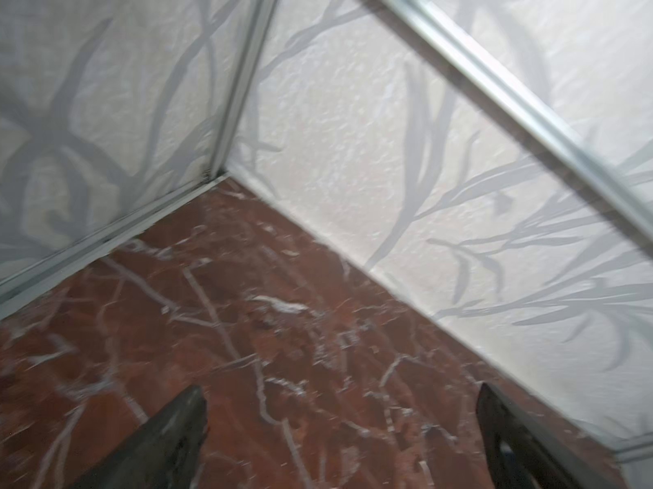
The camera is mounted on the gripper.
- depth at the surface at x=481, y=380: 568 millimetres.
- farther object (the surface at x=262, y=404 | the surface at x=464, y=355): The surface at x=464, y=355.
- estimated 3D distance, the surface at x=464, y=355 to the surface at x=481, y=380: 53 millimetres.
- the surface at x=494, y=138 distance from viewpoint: 443 millimetres.
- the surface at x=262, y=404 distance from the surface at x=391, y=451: 192 millimetres.
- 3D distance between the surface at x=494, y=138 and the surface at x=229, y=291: 479 millimetres.
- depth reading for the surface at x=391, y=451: 375 millimetres.
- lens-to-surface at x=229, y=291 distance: 406 millimetres.
